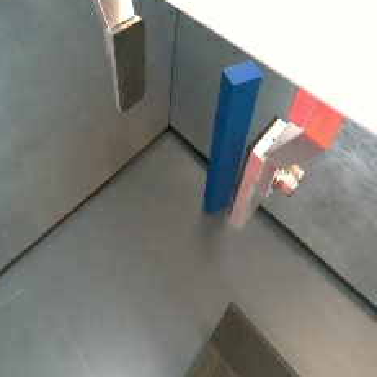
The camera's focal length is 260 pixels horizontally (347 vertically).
- Judging by the image, how wide do you think the slim blue rectangular block located at x=232, y=136 is?
- 3.6 centimeters.
- Estimate the distance between the camera and the slim blue rectangular block located at x=232, y=136.
- 26.4 centimeters.
